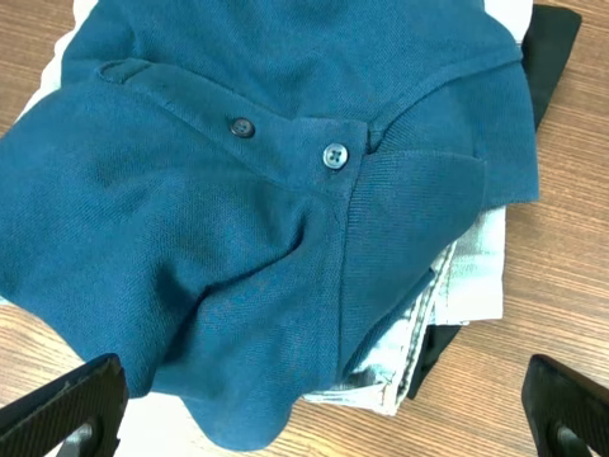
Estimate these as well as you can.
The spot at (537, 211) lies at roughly 27 cm from the camera.
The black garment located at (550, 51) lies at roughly 23 cm from the camera.
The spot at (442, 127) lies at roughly 18 cm from the camera.
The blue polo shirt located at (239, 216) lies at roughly 17 cm from the camera.
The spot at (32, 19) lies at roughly 32 cm from the camera.
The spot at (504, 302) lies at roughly 27 cm from the camera.
